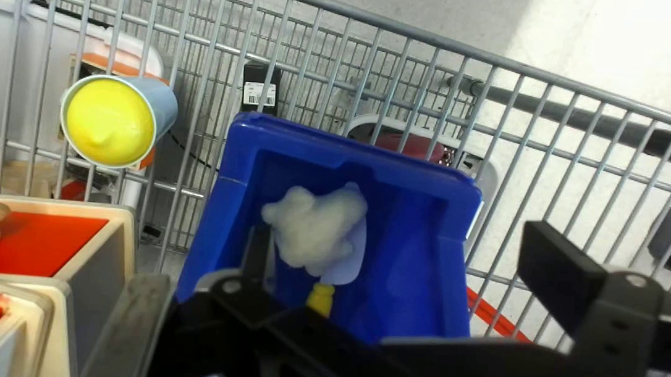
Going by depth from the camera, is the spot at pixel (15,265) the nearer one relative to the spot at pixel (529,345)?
no
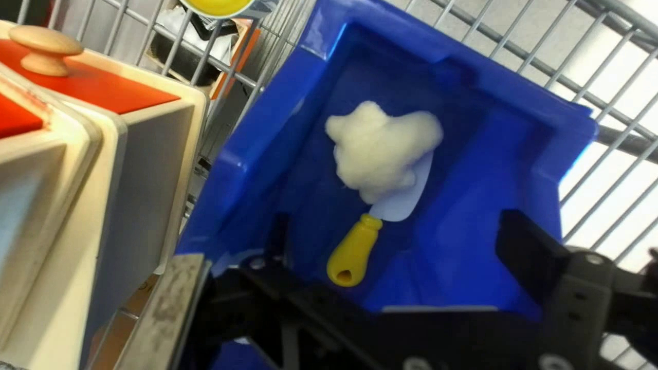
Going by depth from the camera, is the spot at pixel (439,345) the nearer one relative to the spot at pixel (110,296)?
yes
